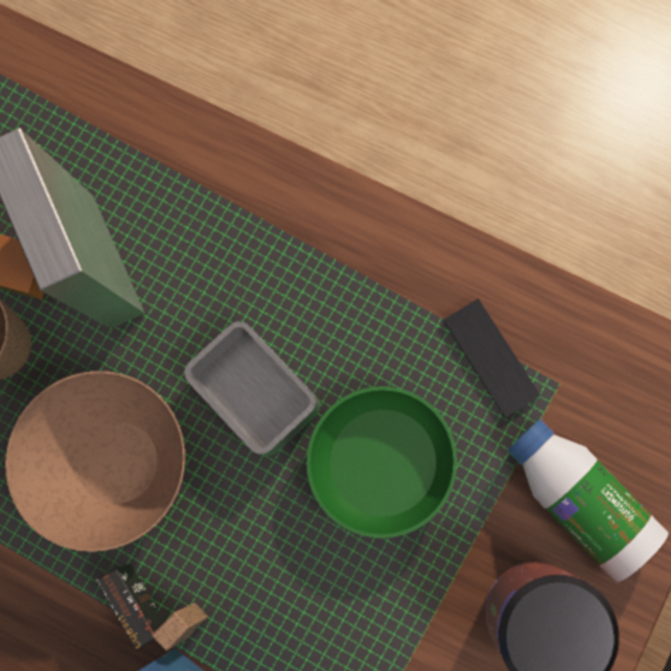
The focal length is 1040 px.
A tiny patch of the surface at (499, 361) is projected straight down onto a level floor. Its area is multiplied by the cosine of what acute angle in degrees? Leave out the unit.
0
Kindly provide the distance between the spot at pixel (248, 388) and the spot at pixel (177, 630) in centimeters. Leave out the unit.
16
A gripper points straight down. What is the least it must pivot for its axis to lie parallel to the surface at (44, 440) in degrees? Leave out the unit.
32
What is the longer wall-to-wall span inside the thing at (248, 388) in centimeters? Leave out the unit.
7
